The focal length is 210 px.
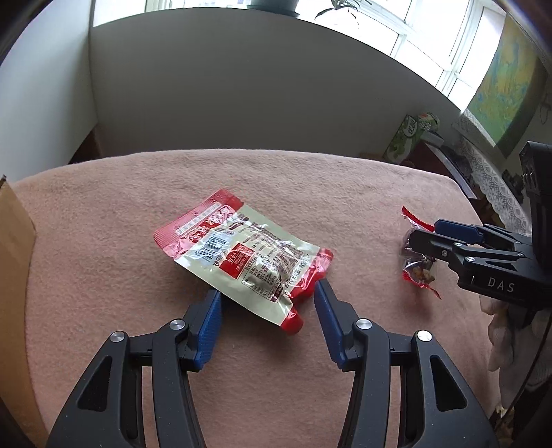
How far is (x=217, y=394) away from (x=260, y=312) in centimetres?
5.3

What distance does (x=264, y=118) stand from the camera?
1.900ft

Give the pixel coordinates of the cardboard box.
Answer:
(13, 255)

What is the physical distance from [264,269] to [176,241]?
5.3cm

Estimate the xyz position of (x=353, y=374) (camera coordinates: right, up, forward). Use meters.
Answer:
(0.051, -0.090, 0.102)

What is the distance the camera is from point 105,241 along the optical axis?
11.6 centimetres

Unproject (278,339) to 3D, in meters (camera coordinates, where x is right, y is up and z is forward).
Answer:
(0.004, -0.063, 0.110)

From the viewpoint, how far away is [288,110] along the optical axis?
0.57 m

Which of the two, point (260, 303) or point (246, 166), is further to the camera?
point (246, 166)

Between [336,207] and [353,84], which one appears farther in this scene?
[353,84]

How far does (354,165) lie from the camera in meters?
0.23

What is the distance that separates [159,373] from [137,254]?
91 millimetres

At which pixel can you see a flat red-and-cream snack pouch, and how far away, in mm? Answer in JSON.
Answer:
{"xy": [247, 256], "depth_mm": 119}

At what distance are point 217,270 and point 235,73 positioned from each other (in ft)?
1.81

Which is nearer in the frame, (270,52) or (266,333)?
(266,333)

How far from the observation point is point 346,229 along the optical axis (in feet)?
0.56

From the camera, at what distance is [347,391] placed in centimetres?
9.5

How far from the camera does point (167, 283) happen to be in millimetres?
113

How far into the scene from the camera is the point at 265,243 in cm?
13.1
